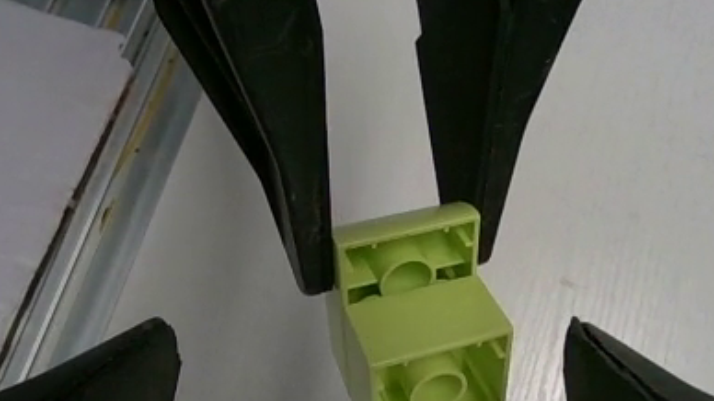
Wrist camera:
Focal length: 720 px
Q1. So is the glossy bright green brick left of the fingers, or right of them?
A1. right

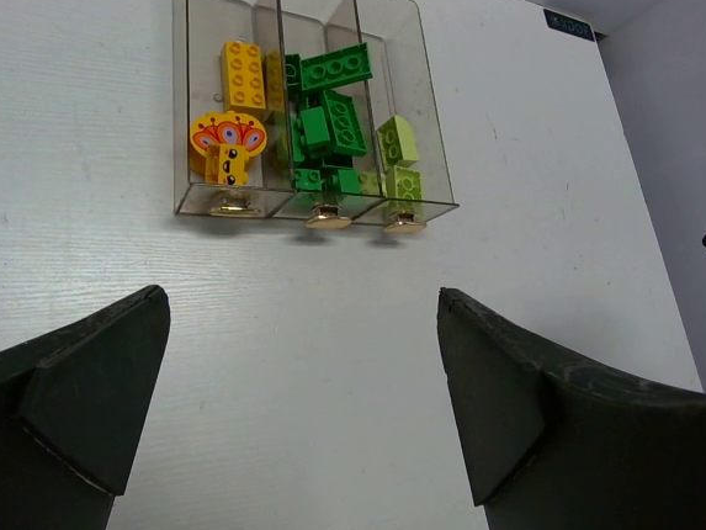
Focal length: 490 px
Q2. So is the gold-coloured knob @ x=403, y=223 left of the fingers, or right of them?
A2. right

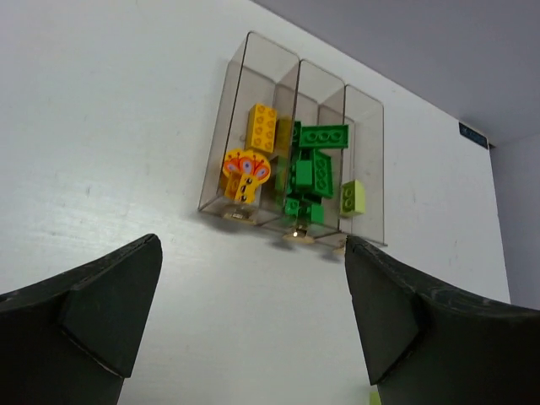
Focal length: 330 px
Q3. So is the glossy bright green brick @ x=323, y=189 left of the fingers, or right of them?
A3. right

